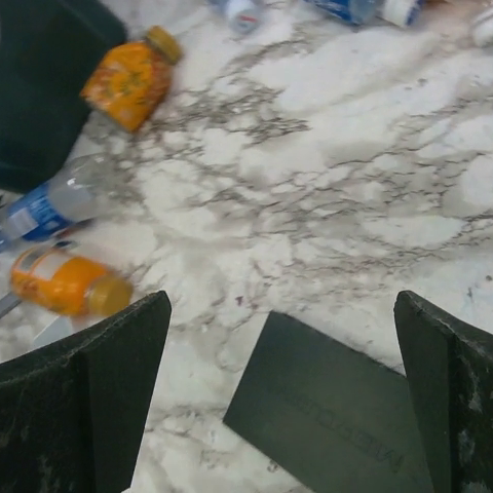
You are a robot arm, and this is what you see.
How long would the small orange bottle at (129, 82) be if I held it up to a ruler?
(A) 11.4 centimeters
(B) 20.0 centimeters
(A) 11.4 centimeters
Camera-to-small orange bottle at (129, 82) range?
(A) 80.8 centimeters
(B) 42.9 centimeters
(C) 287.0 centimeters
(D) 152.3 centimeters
(B) 42.9 centimeters
